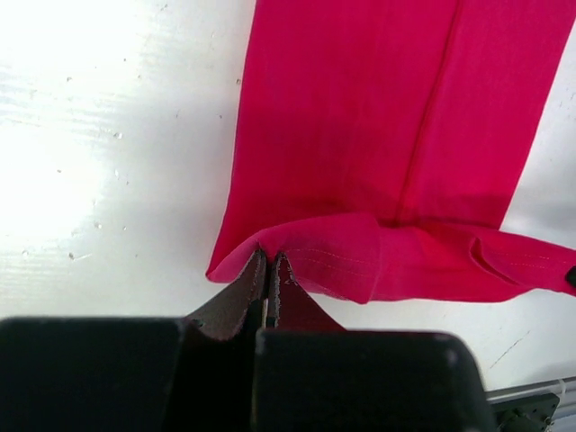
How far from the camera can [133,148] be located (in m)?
0.20

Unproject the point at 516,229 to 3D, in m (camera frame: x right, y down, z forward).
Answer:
(0.225, 0.011, 0.343)

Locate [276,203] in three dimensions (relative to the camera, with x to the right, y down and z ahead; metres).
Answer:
(-0.007, -0.010, 0.237)

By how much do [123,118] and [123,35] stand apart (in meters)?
0.04

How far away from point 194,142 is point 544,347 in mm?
488

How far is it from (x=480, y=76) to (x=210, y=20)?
7.76 inches

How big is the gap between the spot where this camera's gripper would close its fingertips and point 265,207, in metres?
0.09

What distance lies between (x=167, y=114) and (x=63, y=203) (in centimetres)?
7.7

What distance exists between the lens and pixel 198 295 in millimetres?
244

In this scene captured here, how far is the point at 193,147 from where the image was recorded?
21.0 centimetres

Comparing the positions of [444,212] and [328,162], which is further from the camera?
[444,212]

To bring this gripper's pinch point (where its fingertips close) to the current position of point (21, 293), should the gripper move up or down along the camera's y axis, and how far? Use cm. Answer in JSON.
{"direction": "down", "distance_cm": 2.6}

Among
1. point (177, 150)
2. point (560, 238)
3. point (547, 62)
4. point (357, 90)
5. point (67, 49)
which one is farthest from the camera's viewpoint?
point (560, 238)

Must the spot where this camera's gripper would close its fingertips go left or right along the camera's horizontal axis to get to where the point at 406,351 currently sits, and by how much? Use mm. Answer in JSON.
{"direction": "right", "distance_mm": 17}

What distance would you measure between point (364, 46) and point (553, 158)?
234 millimetres

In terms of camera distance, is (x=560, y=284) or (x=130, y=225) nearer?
(x=130, y=225)

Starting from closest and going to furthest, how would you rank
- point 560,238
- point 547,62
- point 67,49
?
point 67,49 → point 547,62 → point 560,238

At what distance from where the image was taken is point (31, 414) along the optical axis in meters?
0.03

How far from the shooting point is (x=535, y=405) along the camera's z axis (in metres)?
0.46

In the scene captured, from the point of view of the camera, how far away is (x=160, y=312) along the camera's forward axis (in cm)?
23.8

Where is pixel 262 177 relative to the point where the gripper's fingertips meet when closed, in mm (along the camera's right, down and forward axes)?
(-10, -44, 79)

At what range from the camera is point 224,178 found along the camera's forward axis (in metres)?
0.22

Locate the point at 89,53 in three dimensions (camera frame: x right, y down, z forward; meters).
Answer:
(-0.100, -0.084, 0.177)

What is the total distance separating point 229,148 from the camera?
0.714ft

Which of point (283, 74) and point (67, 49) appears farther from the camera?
point (283, 74)

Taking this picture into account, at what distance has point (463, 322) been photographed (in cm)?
36.1

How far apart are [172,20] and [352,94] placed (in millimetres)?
115
